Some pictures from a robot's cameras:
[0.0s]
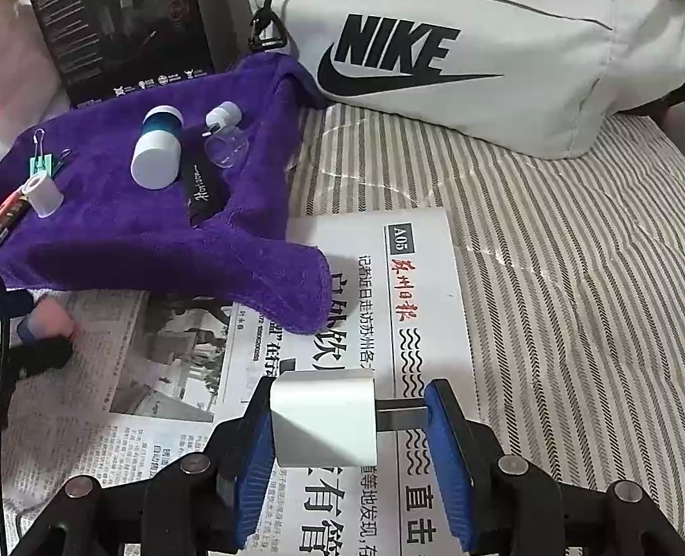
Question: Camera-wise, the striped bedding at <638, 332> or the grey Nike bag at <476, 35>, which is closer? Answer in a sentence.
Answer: The striped bedding is in front.

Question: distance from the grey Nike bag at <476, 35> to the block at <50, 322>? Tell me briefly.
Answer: 31.0 cm

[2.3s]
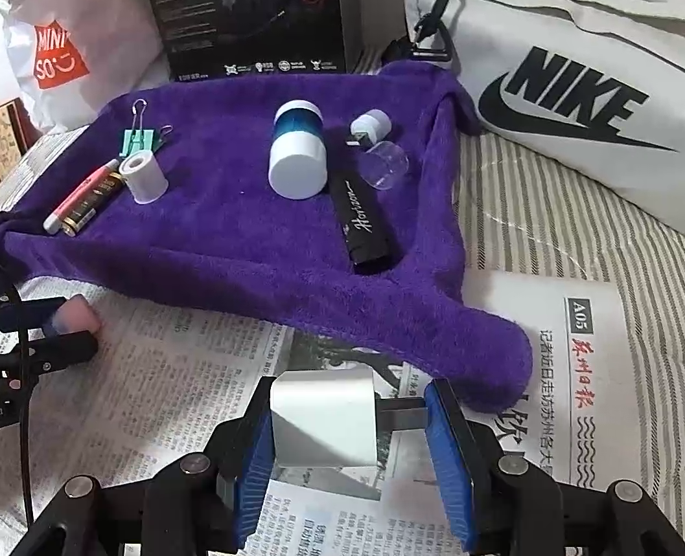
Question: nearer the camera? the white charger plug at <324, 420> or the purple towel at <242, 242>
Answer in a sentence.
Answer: That's the white charger plug.

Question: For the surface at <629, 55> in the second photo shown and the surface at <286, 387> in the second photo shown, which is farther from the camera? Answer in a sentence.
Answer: That would be the surface at <629, 55> in the second photo shown.

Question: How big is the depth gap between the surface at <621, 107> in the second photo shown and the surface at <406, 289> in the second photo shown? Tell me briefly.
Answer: About 2.8 cm further away.

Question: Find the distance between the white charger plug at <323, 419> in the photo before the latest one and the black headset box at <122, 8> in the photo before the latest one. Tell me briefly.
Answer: 44.6 cm

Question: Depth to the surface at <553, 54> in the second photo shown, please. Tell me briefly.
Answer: Roughly 19.5 cm from the viewpoint.

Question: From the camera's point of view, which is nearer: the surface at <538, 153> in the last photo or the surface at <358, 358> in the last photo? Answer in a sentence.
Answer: The surface at <358, 358> in the last photo is closest.

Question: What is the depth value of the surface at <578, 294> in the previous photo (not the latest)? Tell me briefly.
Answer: About 18.7 cm from the camera.

